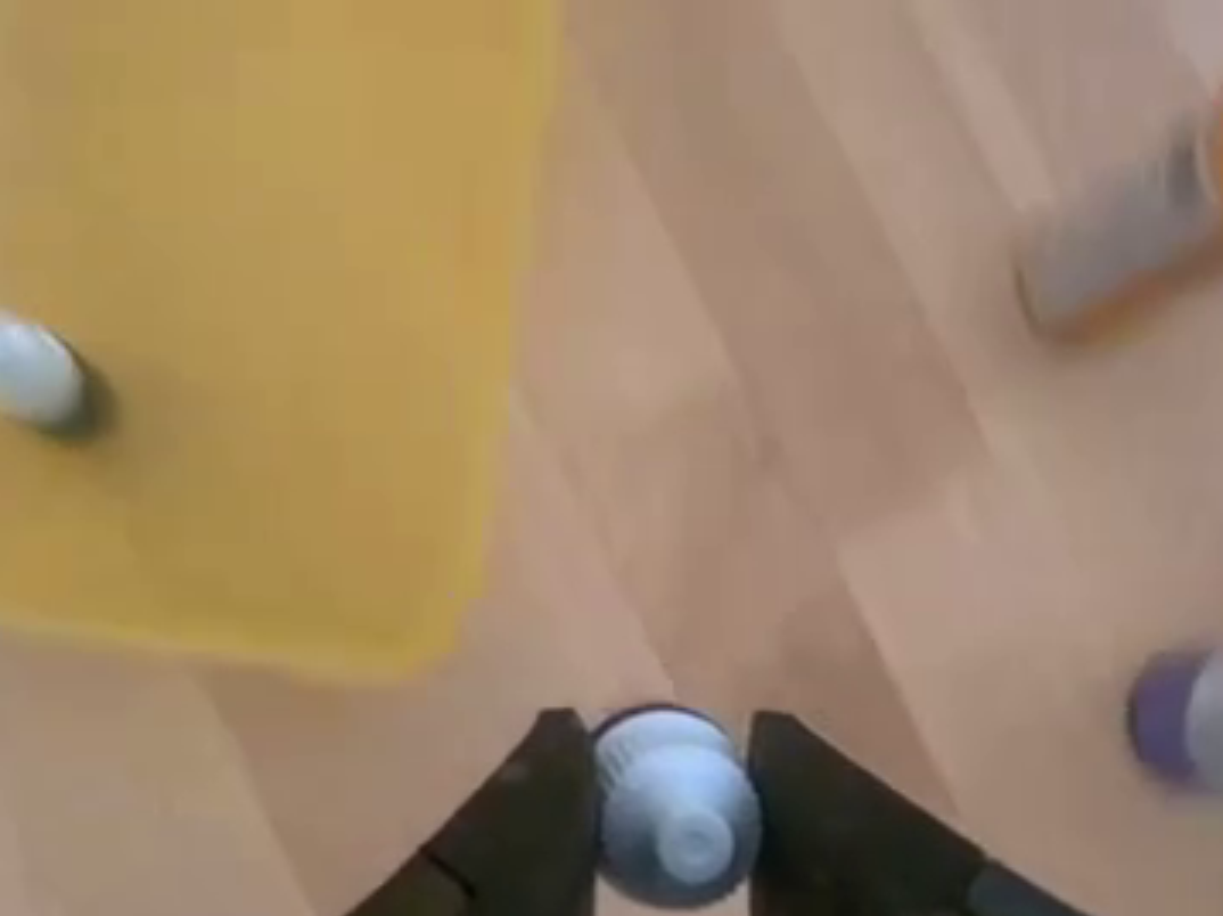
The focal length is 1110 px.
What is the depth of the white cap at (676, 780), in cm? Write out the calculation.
Real size ≈ 1.7 cm
Edges: (672, 708), (683, 906)
Apparent size = √((683 − 672)² + (906 − 708)²) = 198 px
Distance = focal length × real size / apparent size = 1110 × 1.7 / 198 = 9.5 cm
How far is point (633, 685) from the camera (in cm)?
24.6
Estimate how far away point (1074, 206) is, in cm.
24.3
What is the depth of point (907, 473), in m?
0.256
